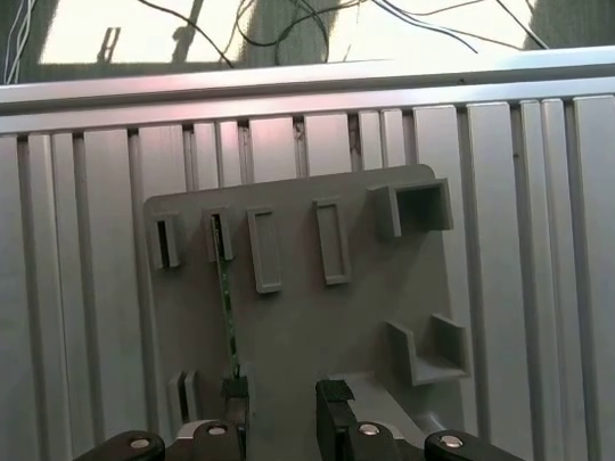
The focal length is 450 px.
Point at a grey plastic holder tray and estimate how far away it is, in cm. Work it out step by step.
Location: (336, 255)
Edge pixels: (160, 350), (449, 314)
Size in the image = √((449 − 160)² + (350 − 314)²) = 291 px
True size ≈ 20.3 cm
Distance from the camera = focal length × true size ÷ size in the image = 450 × 20.3 ÷ 291 = 31.4 cm
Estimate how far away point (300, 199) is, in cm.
31.4
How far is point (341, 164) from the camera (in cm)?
32.2
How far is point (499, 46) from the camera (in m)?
1.164
